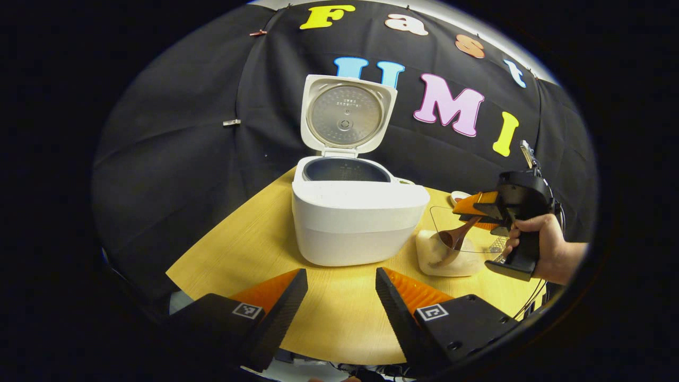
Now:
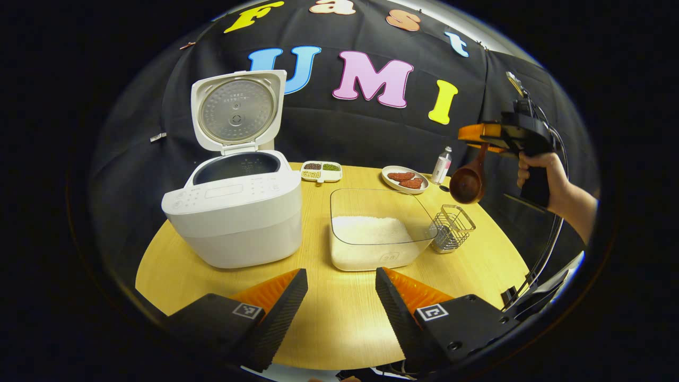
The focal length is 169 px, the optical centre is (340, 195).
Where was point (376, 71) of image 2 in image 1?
[453, 98]
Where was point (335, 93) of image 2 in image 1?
[416, 115]
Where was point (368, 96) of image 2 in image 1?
[444, 122]
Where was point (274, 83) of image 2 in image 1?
[385, 97]
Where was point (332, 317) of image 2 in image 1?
hidden
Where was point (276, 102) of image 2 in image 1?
[384, 116]
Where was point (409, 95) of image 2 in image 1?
[479, 124]
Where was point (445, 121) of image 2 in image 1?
[506, 153]
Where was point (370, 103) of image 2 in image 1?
[445, 129]
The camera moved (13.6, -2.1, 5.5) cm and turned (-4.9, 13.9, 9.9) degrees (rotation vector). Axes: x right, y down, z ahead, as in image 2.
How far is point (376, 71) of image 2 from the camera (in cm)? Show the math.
Match in image 1: (453, 98)
Lens distortion: too large to triangulate
Depth by eye: about 54.0 cm
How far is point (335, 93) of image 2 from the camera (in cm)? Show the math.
Match in image 1: (416, 115)
Lens distortion: too large to triangulate
Depth by eye: about 60.2 cm
